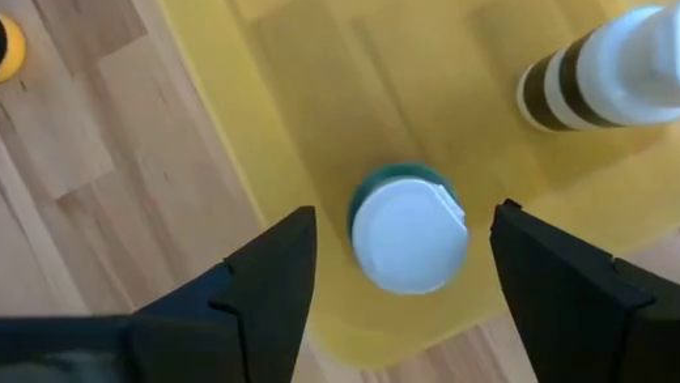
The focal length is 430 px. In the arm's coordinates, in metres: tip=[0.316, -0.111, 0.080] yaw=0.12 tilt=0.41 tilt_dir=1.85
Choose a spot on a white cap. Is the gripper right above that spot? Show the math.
White cap: pixel (409, 237)
Where the gripper would land: (412, 220)
Gap right in the image ≈ -0.001 m
Gap up in the image ≈ -0.003 m
Image right, in the arm's axes = (cos(yaw), sin(yaw)) = (cos(0.12), sin(0.12)) = (0.993, 0.120)
Image up, in the arm's axes = (-sin(yaw), cos(yaw)) = (-0.120, 0.993)
Move = gap right × image right + gap up × image up = -0.001 × (0.993, 0.120) + (-0.003) × (-0.120, 0.993) = (-0.001, -0.003) m
New position = tip + move = (0.316, -0.111) + (-0.001, -0.003) = (0.315, -0.114) m
Length of the move = √((-0.001)² + (-0.003)²) = 0.003 m
Lined up (within 0.02 m)? 0.003 < 0.02, so yes
